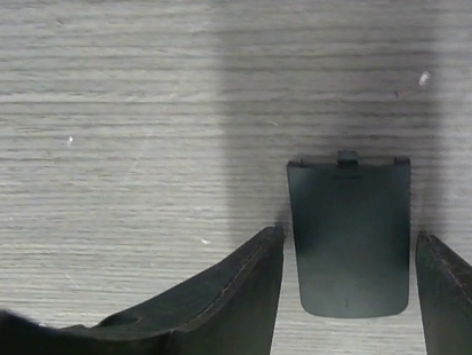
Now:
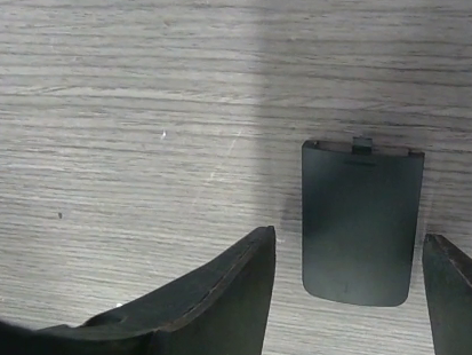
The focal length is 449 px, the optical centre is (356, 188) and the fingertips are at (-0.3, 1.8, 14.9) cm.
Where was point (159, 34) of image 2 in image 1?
[52, 33]
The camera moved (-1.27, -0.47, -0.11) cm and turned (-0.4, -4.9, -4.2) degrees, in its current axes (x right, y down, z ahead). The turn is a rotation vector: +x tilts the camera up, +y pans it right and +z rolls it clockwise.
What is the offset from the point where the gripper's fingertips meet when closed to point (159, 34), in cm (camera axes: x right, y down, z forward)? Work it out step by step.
Same point in image 1: (52, 33)
Lens distortion: small
Corrected for the turn = (52, 33) rotated by (0.4, 4.9, 4.2) degrees = (116, 18)
Disparity in x = 116 - 159 = -43 px
Pixels from centre = 116 - 356 = -240 px
Depth = (focal length × move right - pixels from centre × move ahead) / disparity = (449 × (-1.27) - (-240) × (-0.11)) / (-43) = (-570.23 - 26.4) / (-43) = -596.63 / (-43) = 13.9 cm
Right of the camera = (x - centre x) × depth / focal length = (159 - 356) × 13.9 / 449 = -6.1 cm
Down from the camera = (y - centre y) × depth / focal length = (34 - 188) × 13.9 / 449 = -4.8 cm
From the fingertips = (right, down, depth) - fingertips = (-6.1, -4.8, 13.9) - (-0.3, 1.8, 14.9) = (-5.8, -6.6, -1.0) cm
Between the fingers? no
